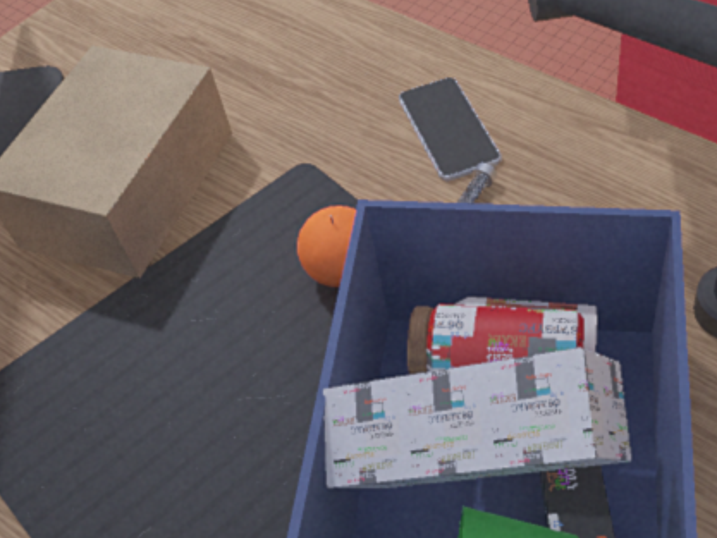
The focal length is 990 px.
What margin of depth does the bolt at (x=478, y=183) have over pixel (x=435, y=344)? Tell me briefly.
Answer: Estimated 0.266 m.
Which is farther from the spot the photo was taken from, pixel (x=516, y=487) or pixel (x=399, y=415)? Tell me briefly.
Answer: The farther one is pixel (x=516, y=487).
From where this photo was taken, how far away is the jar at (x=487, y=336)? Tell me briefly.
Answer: Its depth is about 0.739 m.
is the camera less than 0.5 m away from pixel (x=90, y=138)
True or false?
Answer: false
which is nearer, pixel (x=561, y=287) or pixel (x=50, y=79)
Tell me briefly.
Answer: The closer one is pixel (x=561, y=287).
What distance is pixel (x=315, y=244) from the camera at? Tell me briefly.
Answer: 0.928 m from the camera.
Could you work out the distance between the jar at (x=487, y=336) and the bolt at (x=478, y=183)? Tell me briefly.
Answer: Approximately 0.308 m.
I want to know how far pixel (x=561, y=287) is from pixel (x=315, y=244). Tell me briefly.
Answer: approx 0.232 m
